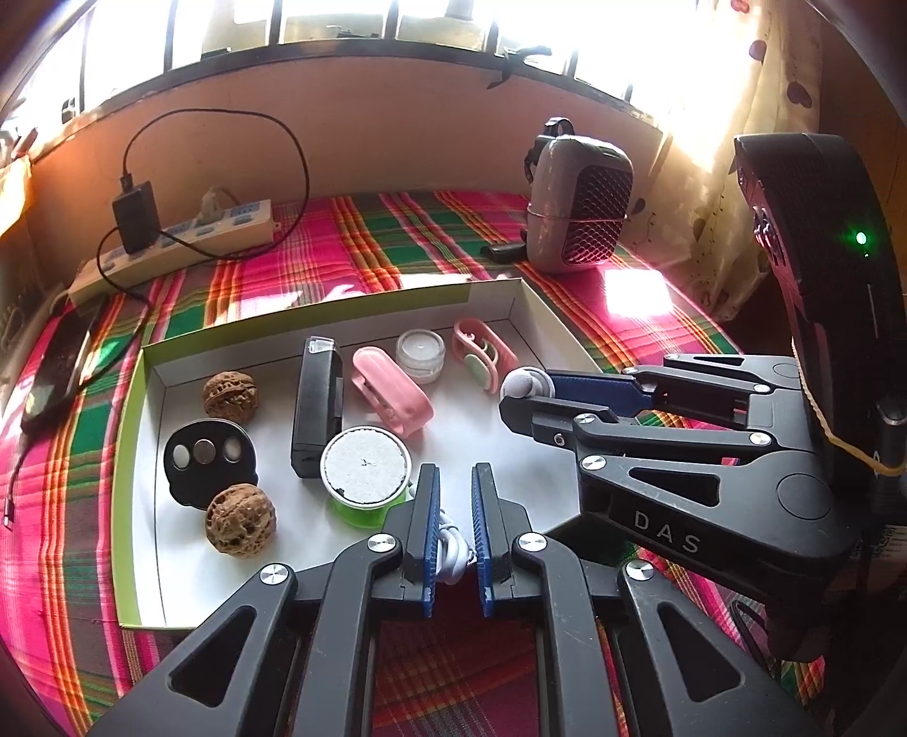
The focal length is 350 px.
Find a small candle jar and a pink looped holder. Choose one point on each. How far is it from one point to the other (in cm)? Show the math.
Small candle jar: at (421, 354), depth: about 18.4 cm
Pink looped holder: at (485, 352), depth: about 20.1 cm
Difference in the image plane: about 3.6 cm
Depth difference = 20.1 - 18.4 = 1.7 cm
Distance = sqrt(difference in the image plane^2 + depth difference^2) = sqrt(3.6^2 + 1.7^2) = 4.0 cm
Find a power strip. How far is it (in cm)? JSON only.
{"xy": [187, 238], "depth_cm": 24.4}
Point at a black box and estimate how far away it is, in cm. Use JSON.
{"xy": [318, 413], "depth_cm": 14.1}
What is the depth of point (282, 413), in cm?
16.6
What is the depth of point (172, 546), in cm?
10.8
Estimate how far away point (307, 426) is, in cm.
13.5
